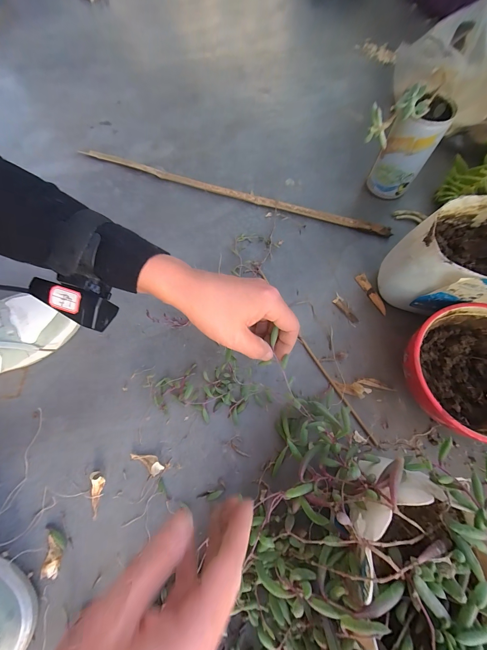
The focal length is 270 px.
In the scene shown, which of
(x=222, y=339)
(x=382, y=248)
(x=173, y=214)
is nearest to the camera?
(x=222, y=339)

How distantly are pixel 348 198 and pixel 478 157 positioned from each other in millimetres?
220

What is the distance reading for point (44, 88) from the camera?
56.8 centimetres

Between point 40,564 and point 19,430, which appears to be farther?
point 19,430

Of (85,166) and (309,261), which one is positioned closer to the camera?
(309,261)

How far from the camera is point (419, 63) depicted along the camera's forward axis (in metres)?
0.417

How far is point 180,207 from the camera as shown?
445 mm

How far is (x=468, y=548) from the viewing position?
6.85 inches

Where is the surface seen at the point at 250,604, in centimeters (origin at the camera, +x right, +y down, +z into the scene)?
(0.6, 25.0, 23.9)

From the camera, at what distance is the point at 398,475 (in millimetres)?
195

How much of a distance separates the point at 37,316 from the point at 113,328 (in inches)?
3.44

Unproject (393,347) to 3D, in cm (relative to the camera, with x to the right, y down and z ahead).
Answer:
(19.4, 2.9, 34.5)

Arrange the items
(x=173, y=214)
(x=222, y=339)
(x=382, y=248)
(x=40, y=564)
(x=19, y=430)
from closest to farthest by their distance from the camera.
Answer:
(x=222, y=339) → (x=40, y=564) → (x=19, y=430) → (x=382, y=248) → (x=173, y=214)

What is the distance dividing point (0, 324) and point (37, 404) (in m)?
0.109

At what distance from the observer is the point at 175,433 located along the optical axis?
327mm

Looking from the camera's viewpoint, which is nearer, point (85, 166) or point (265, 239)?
point (265, 239)

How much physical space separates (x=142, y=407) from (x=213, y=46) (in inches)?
29.53

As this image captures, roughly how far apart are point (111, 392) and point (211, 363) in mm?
133

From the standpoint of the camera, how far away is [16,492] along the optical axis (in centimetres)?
31.4

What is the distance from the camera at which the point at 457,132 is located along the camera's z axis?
43.8 centimetres

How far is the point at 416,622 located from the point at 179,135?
67.5 centimetres

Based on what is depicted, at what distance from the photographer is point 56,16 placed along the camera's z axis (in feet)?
2.079

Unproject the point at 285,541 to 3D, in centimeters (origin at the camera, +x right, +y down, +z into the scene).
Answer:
(3.7, 18.7, 23.1)
